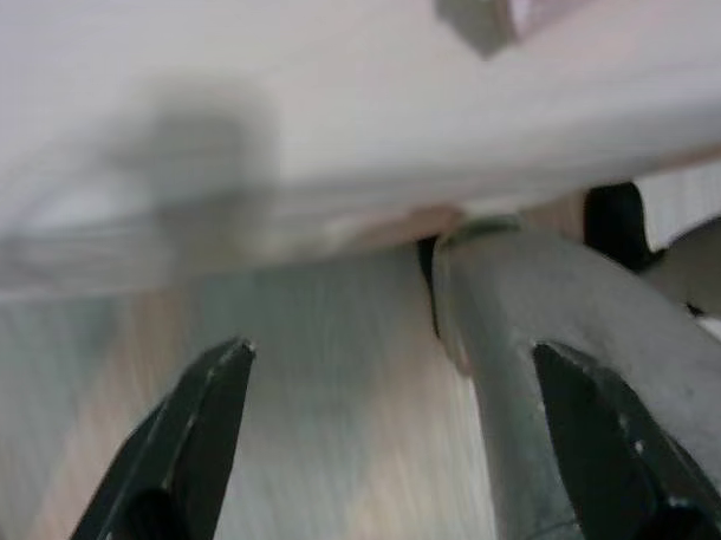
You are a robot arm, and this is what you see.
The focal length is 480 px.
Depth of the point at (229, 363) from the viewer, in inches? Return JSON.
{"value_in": 3.8}

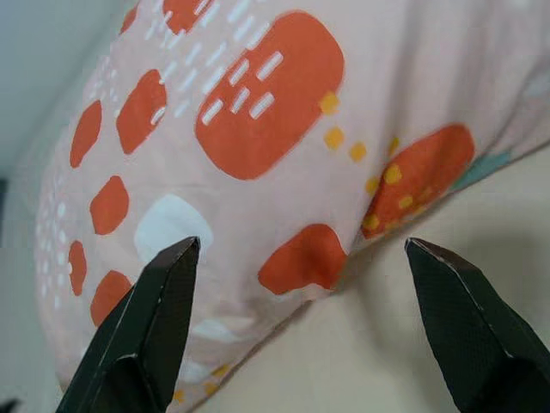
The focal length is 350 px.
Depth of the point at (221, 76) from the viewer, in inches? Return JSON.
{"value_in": 6.7}

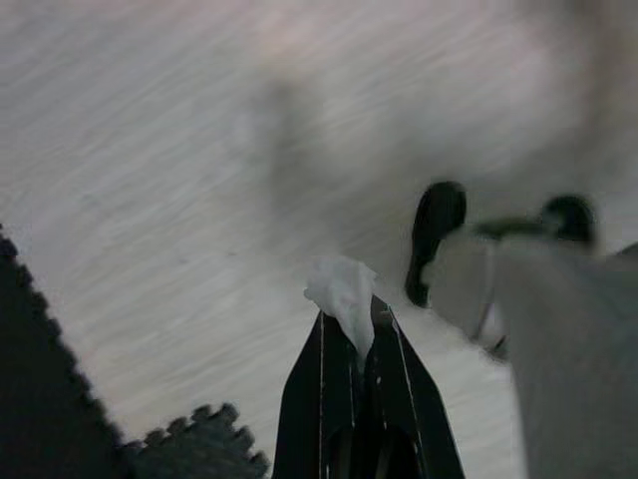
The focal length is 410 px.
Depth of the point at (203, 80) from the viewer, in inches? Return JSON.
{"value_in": 22.4}

